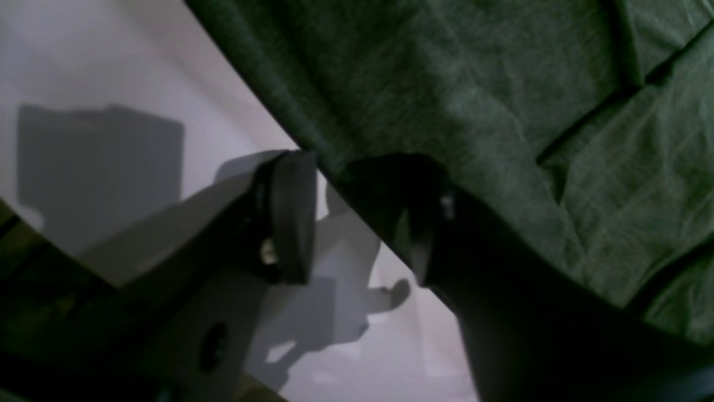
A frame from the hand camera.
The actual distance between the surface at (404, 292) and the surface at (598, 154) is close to 115 mm.
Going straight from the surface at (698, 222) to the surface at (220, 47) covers 277 mm.
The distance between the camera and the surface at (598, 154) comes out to 146 mm.
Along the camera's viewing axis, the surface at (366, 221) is 120 mm out.
